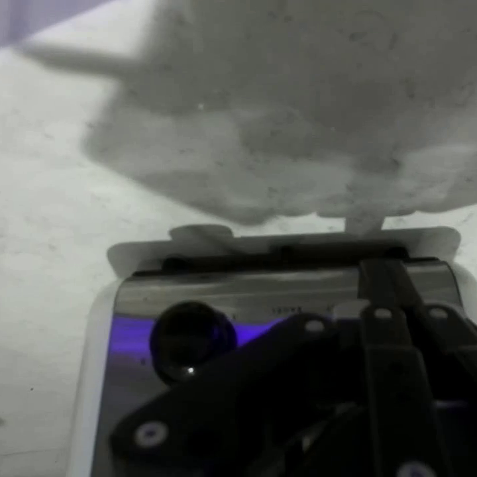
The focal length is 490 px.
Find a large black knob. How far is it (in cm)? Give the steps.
Location: (192, 336)
Edge pixels: (152, 360), (222, 314)
Size in the image = √((222 − 152)² + (360 − 314)²) = 84 px
Physical size ≈ 2.7 cm
Depth = focal length × physical size ÷ size in the image = 490 × 2.7 ÷ 84 = 15.8 cm
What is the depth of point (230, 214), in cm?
19.2
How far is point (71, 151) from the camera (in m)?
0.152
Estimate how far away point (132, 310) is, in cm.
18.8
